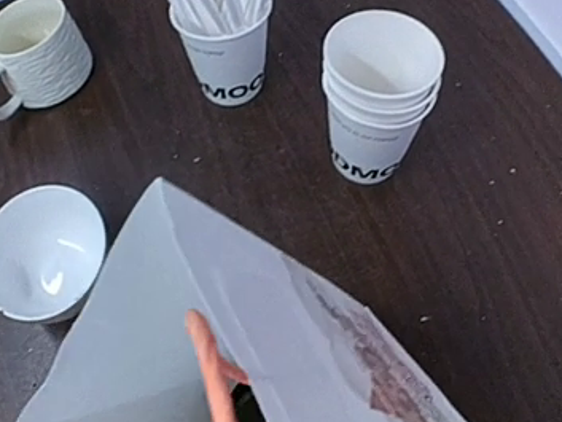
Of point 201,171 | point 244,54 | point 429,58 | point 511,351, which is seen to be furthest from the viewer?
point 201,171

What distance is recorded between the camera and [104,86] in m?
0.55

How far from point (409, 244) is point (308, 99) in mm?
179

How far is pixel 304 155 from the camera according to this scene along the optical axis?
505mm

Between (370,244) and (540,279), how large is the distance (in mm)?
161

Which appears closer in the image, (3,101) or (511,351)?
(511,351)

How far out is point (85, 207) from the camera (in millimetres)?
419

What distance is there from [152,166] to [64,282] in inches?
5.42

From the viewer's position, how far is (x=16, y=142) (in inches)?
20.56

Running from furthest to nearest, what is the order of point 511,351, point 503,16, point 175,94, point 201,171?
point 503,16
point 175,94
point 201,171
point 511,351

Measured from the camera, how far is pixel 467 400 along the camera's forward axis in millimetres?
402

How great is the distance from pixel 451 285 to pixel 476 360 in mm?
68

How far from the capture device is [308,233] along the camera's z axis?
0.47 meters

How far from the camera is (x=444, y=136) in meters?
0.51

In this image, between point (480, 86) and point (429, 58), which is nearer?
point (429, 58)

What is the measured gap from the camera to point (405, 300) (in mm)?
441

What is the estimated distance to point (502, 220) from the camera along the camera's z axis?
472mm

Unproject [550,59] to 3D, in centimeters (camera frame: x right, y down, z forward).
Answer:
(31.8, -18.4, 57.2)

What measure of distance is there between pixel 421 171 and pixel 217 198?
0.19m

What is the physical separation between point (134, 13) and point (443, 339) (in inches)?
19.31

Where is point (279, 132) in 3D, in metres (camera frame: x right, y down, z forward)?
(-0.001, -0.075, 0.516)

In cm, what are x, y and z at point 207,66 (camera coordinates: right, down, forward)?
(-6.5, -13.0, 47.1)

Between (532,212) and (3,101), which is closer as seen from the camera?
(532,212)
